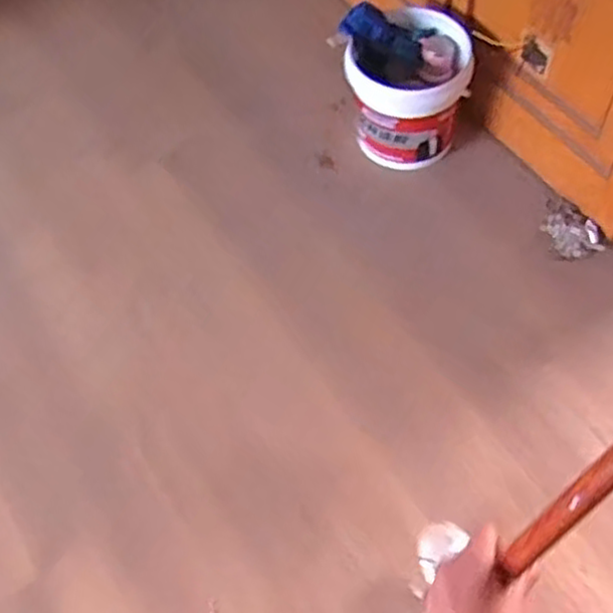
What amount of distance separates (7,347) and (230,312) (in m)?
0.439

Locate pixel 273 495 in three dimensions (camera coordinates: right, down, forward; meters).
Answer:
(-0.056, 0.336, 1.347)

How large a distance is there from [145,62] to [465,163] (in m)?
0.857

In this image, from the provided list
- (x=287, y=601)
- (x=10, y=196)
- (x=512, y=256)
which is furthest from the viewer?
(x=10, y=196)

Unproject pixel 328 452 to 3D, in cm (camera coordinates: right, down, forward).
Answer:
(4.2, 26.9, 138.3)

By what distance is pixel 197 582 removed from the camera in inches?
50.69

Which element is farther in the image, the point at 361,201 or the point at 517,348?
the point at 361,201

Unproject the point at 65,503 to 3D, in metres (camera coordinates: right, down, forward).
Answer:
(-0.416, 0.341, 1.350)

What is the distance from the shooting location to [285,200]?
1.684 metres

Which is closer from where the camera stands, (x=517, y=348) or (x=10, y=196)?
(x=517, y=348)

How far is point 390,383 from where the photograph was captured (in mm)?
1453

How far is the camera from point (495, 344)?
1.493m

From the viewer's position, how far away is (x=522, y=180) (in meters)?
1.662

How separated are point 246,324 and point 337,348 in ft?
0.637

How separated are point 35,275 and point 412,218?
2.680ft

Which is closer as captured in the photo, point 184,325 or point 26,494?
point 26,494

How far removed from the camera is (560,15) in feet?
4.516

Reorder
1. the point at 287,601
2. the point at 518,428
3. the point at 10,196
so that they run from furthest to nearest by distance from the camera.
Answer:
the point at 10,196
the point at 518,428
the point at 287,601

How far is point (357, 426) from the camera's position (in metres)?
1.407

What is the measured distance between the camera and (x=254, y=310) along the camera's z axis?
1542mm

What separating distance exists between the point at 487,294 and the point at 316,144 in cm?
55.4

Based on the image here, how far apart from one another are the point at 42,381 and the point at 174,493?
351mm

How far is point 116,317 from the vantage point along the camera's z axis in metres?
1.536
